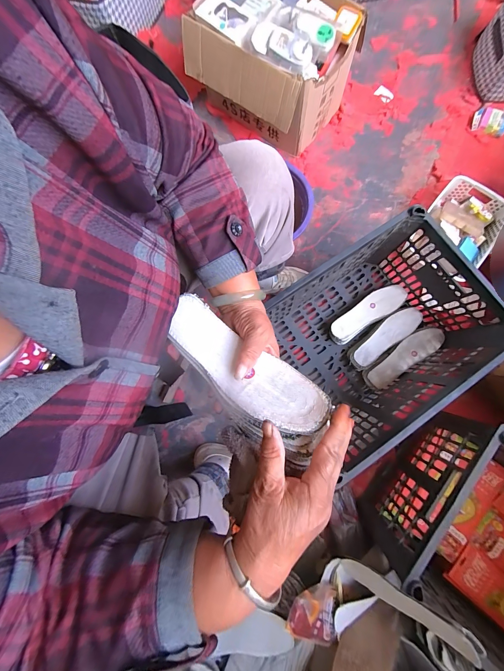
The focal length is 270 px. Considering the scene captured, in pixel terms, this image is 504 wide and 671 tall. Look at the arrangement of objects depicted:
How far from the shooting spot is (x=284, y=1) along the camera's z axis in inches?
24.39

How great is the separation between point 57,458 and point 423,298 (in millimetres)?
785

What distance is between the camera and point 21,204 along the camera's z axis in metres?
0.146

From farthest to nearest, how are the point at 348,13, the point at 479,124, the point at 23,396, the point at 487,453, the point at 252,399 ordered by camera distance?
the point at 479,124 → the point at 348,13 → the point at 487,453 → the point at 252,399 → the point at 23,396

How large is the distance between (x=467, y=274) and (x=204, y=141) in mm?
571

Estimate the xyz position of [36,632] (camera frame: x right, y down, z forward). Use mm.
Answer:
(-158, 217, 235)

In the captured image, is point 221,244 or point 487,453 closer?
point 221,244

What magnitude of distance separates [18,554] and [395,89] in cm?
142.0

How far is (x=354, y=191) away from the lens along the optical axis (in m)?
0.834

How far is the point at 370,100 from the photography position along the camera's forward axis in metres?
0.869

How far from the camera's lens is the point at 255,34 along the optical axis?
1.946 ft

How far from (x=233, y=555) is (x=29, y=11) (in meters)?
0.368

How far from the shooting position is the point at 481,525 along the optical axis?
2.135 ft

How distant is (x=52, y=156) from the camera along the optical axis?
0.170 metres

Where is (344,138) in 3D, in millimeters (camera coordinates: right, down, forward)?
(331, -702, 865)

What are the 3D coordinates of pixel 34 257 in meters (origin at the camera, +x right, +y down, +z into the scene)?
(-0.117, -0.044, 0.149)

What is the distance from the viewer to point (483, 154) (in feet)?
2.672

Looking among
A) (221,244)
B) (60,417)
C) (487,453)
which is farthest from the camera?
(487,453)

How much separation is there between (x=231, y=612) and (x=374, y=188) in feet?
3.360

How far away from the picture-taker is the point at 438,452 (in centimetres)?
62.2

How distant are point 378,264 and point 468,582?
78.4 cm

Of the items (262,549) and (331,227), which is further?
(331,227)

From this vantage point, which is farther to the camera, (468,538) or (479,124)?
(479,124)
